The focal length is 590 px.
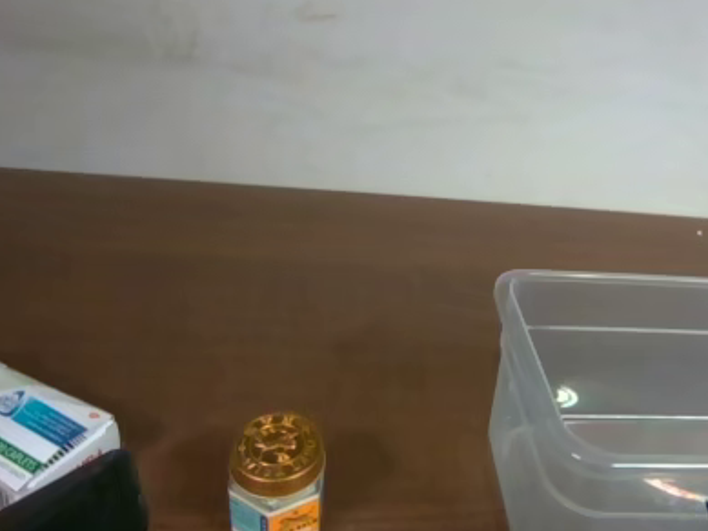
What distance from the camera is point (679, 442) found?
32.8cm

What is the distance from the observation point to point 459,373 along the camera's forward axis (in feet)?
1.25

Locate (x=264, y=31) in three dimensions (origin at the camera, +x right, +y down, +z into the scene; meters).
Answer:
(-0.080, -0.216, 0.562)

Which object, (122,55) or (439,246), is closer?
(439,246)

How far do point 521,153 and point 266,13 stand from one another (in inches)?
11.10

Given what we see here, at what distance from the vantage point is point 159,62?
579mm

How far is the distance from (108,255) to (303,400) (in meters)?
0.23

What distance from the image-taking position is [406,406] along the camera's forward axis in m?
0.35

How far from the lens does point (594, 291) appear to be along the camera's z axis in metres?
0.30

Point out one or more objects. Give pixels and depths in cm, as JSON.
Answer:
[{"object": "jar", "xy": [275, 482], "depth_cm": 24.4}]

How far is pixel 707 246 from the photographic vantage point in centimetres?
56.7

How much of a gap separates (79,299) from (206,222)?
14.1cm

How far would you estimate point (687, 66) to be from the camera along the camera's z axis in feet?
1.82

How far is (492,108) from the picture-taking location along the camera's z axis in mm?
584

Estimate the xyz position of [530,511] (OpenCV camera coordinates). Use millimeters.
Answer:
(78, 109, 252)

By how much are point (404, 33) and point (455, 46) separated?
1.97 inches

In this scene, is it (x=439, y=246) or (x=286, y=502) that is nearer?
(x=286, y=502)

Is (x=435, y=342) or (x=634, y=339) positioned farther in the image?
(x=435, y=342)
